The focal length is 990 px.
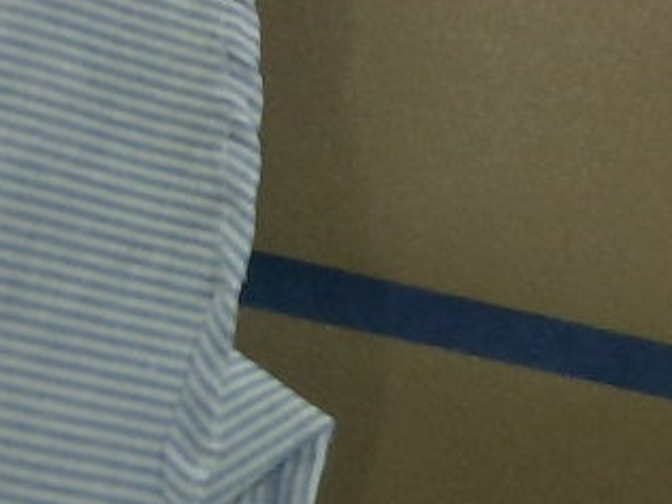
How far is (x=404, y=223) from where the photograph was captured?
0.177 metres

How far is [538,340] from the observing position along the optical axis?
6.89 inches

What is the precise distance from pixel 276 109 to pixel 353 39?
20mm

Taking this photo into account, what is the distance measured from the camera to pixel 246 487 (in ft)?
0.525

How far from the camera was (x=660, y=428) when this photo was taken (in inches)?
6.84

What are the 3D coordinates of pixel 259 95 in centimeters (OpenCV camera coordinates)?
(-1.2, -2.6, 16.5)

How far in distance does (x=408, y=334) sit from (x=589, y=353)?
3.3 centimetres

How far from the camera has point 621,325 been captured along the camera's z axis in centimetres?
17.6

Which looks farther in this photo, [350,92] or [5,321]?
[350,92]

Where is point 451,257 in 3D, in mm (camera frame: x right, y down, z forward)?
(21, 1, 176)

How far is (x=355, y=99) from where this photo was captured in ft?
0.591

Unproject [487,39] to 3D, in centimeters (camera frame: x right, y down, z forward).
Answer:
(2.8, -4.0, 18.3)

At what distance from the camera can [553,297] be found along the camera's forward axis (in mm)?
176

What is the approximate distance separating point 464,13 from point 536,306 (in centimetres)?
5.7

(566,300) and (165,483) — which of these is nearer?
(165,483)

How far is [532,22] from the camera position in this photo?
7.25 inches

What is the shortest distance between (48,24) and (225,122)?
0.105 ft

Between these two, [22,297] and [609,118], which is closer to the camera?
[22,297]

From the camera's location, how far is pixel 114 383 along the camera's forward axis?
6.15 inches

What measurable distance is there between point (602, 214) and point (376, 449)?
0.195ft

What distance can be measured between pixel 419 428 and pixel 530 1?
0.271ft
